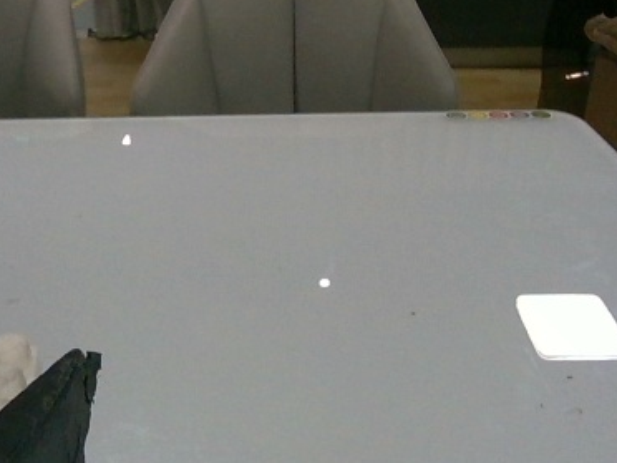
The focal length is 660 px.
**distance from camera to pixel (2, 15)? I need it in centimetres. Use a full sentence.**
Along the camera's viewing axis, pixel (2, 15) is 95.7 centimetres out.

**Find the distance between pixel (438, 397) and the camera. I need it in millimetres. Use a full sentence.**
In this image, the depth of pixel (438, 397) is roughly 460 millimetres.

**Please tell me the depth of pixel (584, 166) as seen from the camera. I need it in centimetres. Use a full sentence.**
The distance from the camera to pixel (584, 166) is 76.3 centimetres.

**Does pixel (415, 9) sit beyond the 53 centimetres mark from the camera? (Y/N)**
Y

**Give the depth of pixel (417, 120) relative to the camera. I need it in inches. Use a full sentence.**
In this image, the depth of pixel (417, 120) is roughly 34.8 inches.

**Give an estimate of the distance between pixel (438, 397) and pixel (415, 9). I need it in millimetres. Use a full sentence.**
The actual distance between pixel (438, 397) and pixel (415, 9) is close to 688 millimetres.

